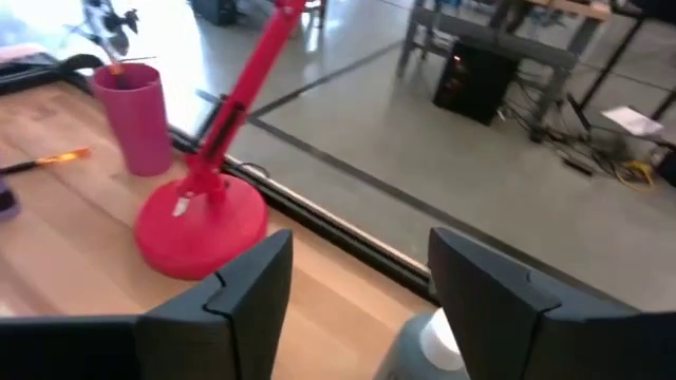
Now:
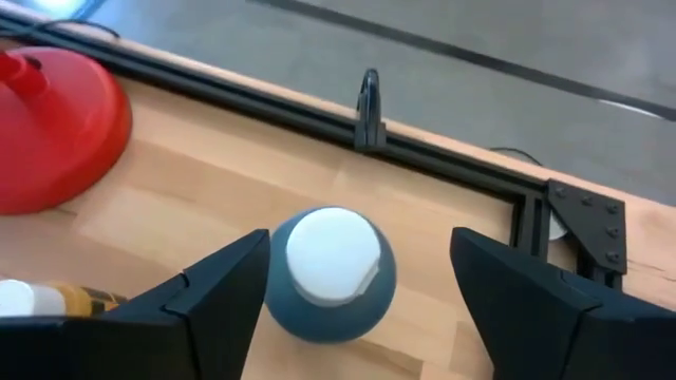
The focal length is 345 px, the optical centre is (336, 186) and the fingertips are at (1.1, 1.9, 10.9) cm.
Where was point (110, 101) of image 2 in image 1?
[262, 217]
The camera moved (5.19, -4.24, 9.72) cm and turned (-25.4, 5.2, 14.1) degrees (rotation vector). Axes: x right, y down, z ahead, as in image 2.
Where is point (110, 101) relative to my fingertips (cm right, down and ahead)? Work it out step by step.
Match in image 1: (262, 217)
Lens distortion: small
Without the rotation = (262, 217) rotated by (25.4, -5.2, -14.1) degrees = (215, 82)
Parallax in x = 215 − 110 = 105 px
Pixels from centre = 215 − 336 = -121 px
Depth = (focal length × move right − pixels from centre × move ahead) ÷ parallax = (345 × 5.19 − (-121) × 9.72) ÷ 105 = (1790.55 − (-1176.12)) ÷ 105 = 2966.67 ÷ 105 = 28.3 cm
Right of the camera ≈ -18.7 cm
Down from the camera ≈ -7.0 cm
From the fingertips = (right, down, depth) − fingertips = (-18.7, -7.0, 28.3) − (1.1, 1.9, 10.9) = (-19.8, -8.9, 17.4) cm
If I closed now, would that point be between the fingertips? no
